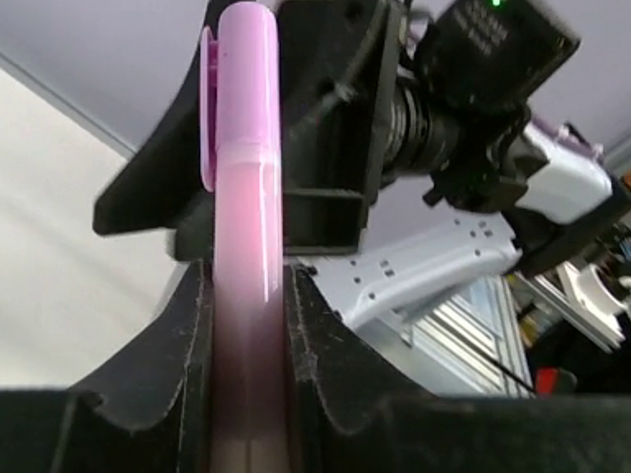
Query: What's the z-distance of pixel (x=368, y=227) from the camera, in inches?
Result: 34
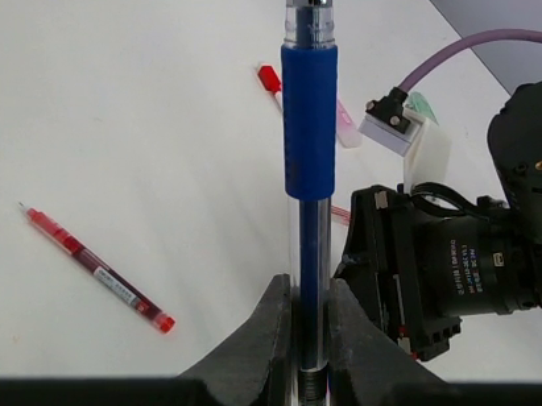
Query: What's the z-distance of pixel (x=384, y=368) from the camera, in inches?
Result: 3
